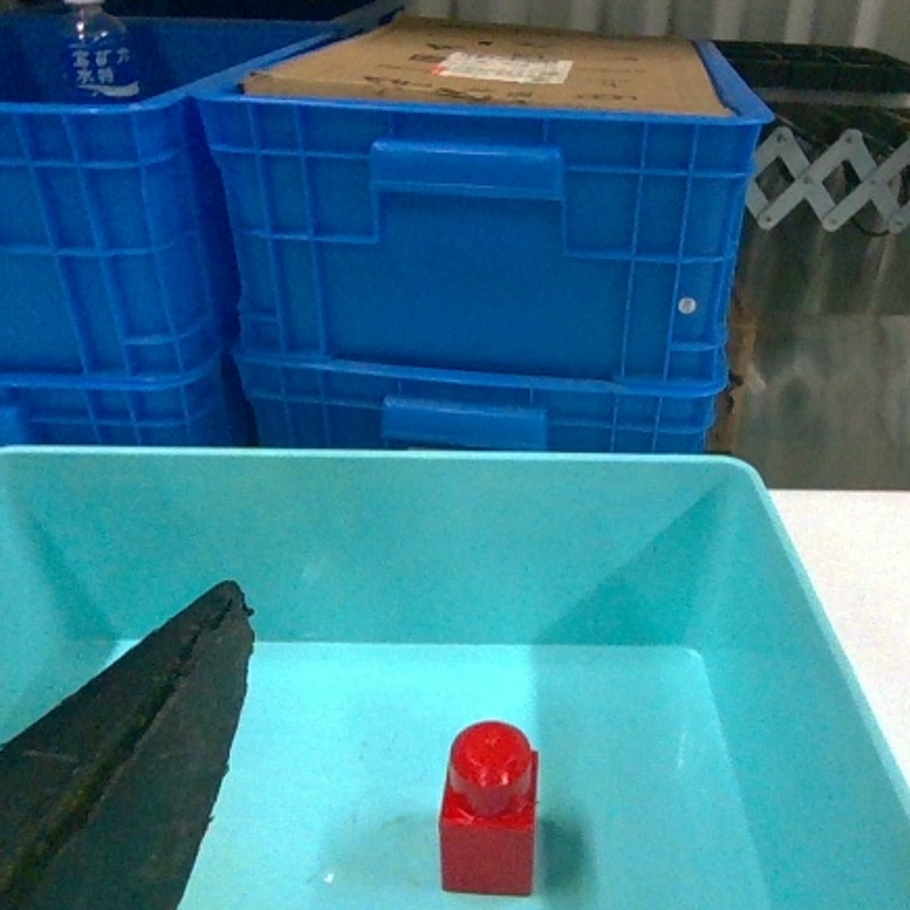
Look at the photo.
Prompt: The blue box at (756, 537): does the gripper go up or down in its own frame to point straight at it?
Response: Down.

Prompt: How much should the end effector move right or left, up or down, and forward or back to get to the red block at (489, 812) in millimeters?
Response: Left: 19 mm, down: 165 mm and forward: 90 mm.

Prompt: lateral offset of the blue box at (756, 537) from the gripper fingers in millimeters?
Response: Right: 80 mm.

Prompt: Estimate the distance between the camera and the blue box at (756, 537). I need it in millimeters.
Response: Around 319 mm.

